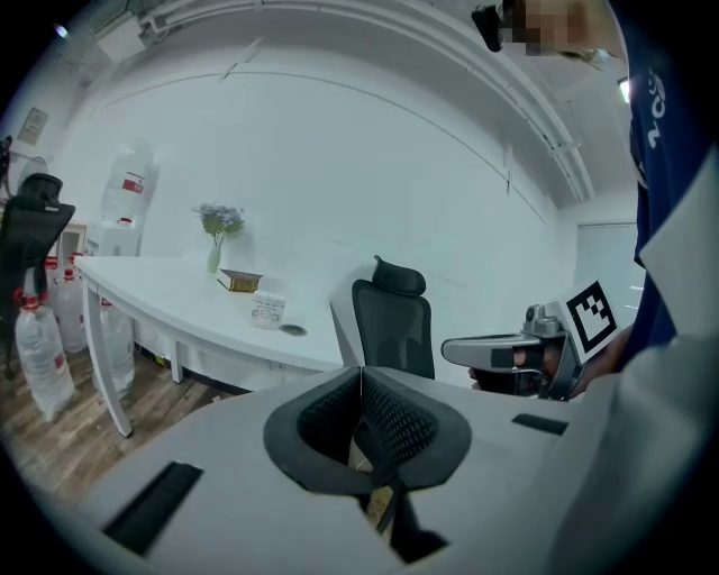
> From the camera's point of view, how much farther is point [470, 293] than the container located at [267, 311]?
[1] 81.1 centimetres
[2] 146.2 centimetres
[1]
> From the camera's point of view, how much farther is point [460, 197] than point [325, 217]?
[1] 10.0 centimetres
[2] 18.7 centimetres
[2]
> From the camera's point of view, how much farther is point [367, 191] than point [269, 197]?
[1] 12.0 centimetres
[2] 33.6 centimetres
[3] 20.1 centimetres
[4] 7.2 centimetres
[1]
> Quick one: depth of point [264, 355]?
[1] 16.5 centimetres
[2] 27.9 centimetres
[2]
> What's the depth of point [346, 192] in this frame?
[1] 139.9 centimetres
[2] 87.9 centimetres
[2]
